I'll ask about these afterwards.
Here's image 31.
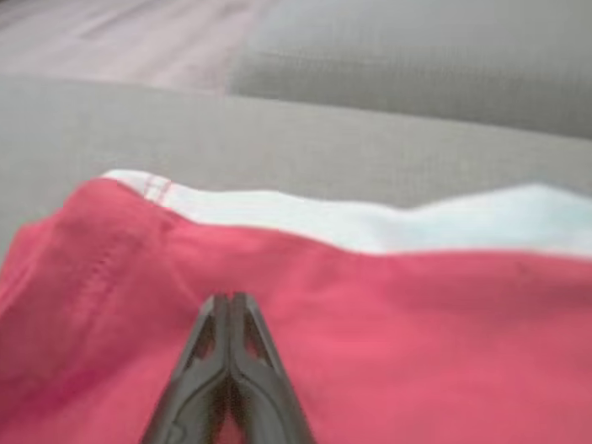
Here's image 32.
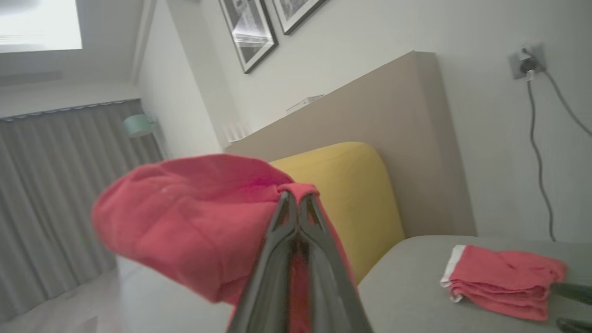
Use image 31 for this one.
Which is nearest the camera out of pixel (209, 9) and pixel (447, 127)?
Pixel (447, 127) is closer.

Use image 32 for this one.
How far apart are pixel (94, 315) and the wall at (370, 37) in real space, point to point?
Around 2.595 meters, point to point.

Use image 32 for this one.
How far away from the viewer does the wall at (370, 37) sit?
The depth is 1.005 meters.

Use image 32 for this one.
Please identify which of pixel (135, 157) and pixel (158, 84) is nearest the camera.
Pixel (158, 84) sits closer.

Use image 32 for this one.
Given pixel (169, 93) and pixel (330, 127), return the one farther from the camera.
It would be pixel (169, 93).

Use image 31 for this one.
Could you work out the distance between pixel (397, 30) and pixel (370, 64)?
About 0.048 meters, straight-line.

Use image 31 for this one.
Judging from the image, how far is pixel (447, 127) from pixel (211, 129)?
They're about 0.130 meters apart.

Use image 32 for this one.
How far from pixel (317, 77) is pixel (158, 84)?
That's roughly 2.049 meters.

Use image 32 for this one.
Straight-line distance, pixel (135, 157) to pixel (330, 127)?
They're about 3.127 meters apart.

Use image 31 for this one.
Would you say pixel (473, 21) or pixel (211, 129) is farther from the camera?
That would be pixel (473, 21).

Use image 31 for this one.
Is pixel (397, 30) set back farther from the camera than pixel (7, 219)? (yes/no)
yes

